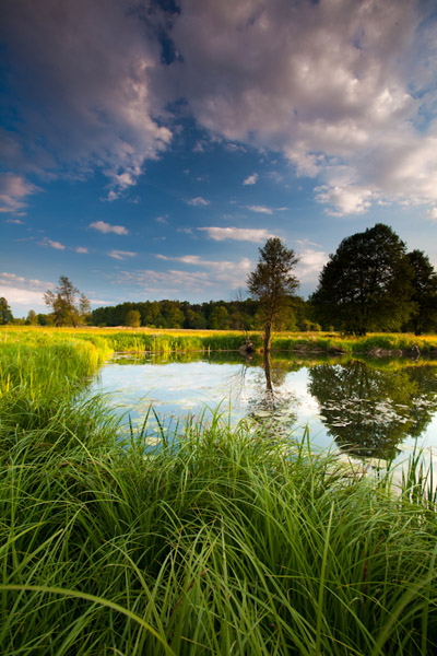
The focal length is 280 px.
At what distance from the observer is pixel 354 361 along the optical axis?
17.5 metres

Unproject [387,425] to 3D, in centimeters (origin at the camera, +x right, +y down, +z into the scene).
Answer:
(315, 182, 530)

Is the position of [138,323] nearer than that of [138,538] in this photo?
No

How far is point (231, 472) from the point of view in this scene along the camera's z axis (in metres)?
2.17

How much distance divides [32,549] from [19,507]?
32cm

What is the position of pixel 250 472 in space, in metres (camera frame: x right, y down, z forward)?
(0.21, 0.92, 1.82)

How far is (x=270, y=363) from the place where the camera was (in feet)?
55.5

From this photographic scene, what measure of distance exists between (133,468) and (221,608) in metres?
1.27

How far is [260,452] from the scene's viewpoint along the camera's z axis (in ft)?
8.56

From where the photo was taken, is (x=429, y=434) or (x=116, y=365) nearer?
(x=429, y=434)

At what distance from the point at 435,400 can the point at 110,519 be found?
8474 mm

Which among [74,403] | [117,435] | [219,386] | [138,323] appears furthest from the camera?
[138,323]

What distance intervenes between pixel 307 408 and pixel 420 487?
4.61 m

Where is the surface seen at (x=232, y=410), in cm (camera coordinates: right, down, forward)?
(29, 176, 607)

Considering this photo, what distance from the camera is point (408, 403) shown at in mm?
7012

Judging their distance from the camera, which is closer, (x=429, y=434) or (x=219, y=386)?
(x=429, y=434)

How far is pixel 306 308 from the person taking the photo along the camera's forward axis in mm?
33438

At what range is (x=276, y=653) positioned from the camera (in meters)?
1.00

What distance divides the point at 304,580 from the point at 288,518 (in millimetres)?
256

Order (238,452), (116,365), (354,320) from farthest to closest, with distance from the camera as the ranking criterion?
(354,320) → (116,365) → (238,452)

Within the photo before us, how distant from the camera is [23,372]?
16.7 feet

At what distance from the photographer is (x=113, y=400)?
6.40m

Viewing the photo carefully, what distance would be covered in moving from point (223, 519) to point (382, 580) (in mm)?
832
